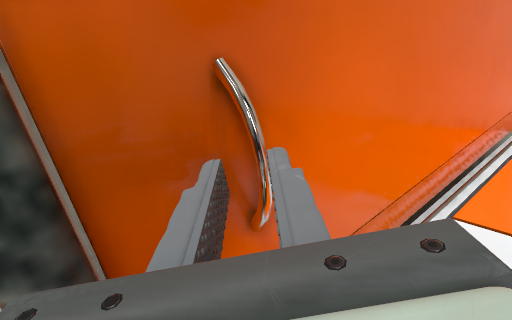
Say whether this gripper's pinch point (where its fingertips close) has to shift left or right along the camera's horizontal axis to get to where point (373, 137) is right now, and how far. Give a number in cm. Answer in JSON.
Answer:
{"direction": "right", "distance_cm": 12.7}

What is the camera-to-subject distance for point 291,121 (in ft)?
0.813

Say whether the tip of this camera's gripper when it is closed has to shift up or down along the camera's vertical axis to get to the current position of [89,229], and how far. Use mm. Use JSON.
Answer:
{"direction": "down", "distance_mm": 32}

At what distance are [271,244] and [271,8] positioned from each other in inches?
7.22

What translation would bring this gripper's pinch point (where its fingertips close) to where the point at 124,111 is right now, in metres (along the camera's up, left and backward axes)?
(0.034, 0.069, 0.013)

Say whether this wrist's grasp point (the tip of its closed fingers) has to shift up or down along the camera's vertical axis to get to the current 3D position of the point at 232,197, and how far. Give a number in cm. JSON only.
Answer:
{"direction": "down", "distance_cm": 2.0}

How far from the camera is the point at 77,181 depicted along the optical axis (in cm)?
16.4

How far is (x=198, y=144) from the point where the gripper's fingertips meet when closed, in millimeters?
41

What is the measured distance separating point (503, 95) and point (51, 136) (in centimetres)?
65.2

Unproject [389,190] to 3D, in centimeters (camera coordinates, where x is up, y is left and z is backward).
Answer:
(-3.5, -15.5, -35.6)

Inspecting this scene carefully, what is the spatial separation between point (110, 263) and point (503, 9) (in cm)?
61.0

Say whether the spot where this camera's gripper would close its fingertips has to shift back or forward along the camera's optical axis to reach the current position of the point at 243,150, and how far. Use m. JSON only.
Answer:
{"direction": "forward", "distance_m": 0.039}

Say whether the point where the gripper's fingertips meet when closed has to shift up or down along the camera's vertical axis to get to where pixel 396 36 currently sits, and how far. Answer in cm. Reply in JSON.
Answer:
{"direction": "up", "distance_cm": 13.3}

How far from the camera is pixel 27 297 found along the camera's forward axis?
0.251 ft

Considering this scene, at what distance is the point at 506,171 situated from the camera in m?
0.464

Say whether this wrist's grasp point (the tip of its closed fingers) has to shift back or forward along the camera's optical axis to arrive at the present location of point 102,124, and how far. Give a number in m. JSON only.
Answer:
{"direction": "back", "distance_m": 0.019}

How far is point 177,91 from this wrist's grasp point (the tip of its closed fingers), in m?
0.066

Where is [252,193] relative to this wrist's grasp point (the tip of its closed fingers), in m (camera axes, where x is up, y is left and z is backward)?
(-0.019, -0.002, -0.051)

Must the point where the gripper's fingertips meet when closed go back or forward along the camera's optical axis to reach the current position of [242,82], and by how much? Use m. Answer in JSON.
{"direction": "forward", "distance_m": 0.029}

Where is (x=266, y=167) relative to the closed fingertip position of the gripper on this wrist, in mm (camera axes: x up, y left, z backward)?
(2, -12, -16)
